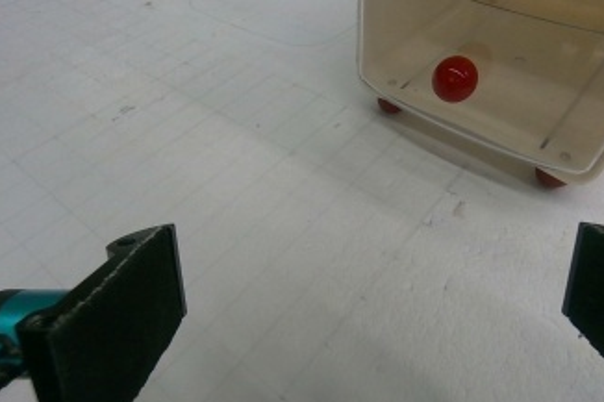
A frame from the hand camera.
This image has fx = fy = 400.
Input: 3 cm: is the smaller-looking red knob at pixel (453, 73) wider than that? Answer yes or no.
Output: No.
